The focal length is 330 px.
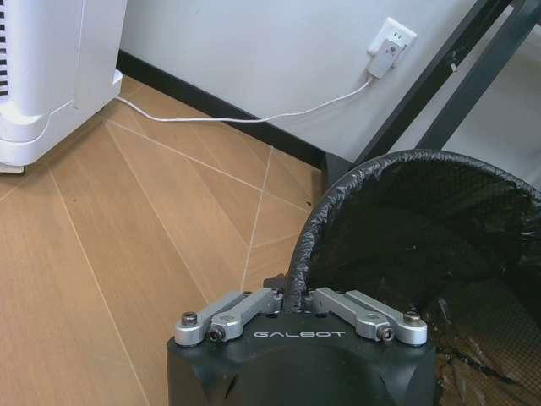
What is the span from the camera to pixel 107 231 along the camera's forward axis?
0.553 meters

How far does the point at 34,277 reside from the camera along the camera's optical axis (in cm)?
45.2

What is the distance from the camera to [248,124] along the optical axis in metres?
0.966

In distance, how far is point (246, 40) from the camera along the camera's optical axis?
0.834 m

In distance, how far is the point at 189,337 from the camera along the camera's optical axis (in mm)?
134

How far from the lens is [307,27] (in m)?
0.801

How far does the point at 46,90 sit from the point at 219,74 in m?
0.512

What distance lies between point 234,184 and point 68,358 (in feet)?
1.594

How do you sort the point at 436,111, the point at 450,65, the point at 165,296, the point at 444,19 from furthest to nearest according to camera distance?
the point at 436,111 > the point at 444,19 > the point at 450,65 > the point at 165,296

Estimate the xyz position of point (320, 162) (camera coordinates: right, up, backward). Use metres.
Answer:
(0.149, 0.144, -1.019)

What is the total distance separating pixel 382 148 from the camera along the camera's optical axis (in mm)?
826

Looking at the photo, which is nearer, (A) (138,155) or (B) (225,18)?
(A) (138,155)

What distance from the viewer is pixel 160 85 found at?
3.034 feet

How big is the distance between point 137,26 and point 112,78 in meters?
0.272

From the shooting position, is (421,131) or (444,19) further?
(421,131)

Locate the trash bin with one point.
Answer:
[423,238]

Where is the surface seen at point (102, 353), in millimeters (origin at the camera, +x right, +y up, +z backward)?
(-218, -184, -425)

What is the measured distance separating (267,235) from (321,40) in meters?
0.501
